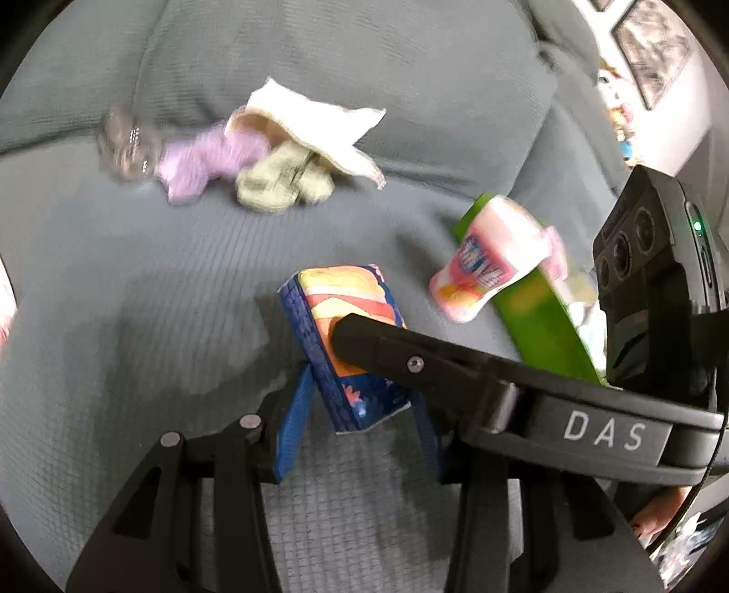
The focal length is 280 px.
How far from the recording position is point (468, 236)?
21.6 centimetres

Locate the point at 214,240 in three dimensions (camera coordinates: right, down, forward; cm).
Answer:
(-11.7, -4.5, 19.2)

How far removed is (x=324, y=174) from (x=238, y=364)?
197 millimetres

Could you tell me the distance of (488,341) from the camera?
0.252 m

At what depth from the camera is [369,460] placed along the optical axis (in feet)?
0.478

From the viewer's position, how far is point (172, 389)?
122mm

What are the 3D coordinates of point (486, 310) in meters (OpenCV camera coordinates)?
(0.130, 0.013, 0.280)

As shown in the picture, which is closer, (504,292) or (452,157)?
(504,292)

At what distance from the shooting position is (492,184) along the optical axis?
46.1cm

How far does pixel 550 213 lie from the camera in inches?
21.83

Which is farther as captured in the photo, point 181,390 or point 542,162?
point 542,162

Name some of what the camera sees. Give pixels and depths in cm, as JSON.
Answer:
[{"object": "grey sofa", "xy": [137, 274], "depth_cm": 14.7}]

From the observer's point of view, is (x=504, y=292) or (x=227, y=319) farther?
(x=504, y=292)

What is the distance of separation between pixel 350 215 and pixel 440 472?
256mm

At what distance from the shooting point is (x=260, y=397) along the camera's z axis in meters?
0.144

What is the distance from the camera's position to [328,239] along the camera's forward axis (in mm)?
243

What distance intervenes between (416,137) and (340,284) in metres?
0.321

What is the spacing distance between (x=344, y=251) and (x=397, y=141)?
21.1cm
